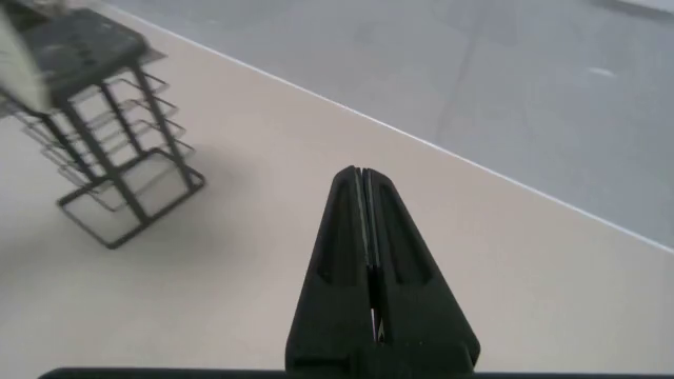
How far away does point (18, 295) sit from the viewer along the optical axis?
0.384 meters

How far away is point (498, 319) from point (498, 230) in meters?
0.150

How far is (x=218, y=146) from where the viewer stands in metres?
0.607

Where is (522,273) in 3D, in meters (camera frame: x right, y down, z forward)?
(0.259, 0.118, 0.472)

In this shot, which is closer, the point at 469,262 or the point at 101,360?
the point at 101,360

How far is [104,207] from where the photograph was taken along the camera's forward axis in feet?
1.571

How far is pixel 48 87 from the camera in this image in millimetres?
295

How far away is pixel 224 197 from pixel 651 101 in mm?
570

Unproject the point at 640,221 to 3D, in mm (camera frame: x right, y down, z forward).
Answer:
(445, 49, 498)

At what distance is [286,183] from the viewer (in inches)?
21.92

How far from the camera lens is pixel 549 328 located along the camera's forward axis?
0.418 metres

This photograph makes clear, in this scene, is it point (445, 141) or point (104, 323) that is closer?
point (104, 323)

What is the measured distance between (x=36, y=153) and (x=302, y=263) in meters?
0.476

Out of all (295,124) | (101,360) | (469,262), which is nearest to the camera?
(101,360)

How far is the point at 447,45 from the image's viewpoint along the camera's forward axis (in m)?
0.506

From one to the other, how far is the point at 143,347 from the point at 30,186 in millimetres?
328

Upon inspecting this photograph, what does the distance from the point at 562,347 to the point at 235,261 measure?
0.410 m

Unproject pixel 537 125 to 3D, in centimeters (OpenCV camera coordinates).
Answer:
(29.4, -9.0, 49.8)

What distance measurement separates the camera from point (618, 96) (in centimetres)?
42.6

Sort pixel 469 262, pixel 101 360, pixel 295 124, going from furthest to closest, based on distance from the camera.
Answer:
pixel 295 124, pixel 469 262, pixel 101 360

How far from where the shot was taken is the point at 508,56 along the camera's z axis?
46.8cm

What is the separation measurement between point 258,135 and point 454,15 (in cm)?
37.8
